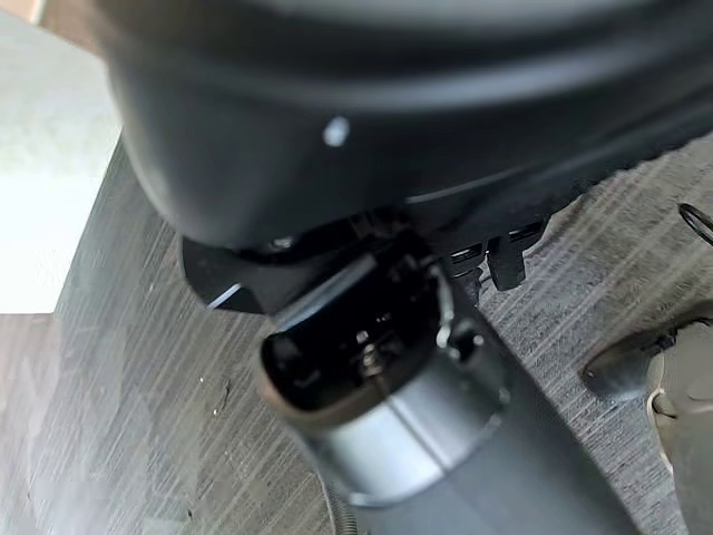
### depth check: pixel <197, 385> vs pixel <575, 147>, which is farther
(a) pixel <197, 385>
(b) pixel <575, 147>
a

### Could you work out the distance between pixel <65, 254> and pixel <575, 147>?
(a) 569 mm
(b) 373 mm
(c) 867 mm
(d) 1320 mm
d

### Pixel <556, 108>: more than 100 mm from the lens or not?
(a) No
(b) Yes
a

### Range to pixel <325, 435>?
(a) 39 mm
(b) 24 mm
(c) 107 mm
(d) 65 mm
d

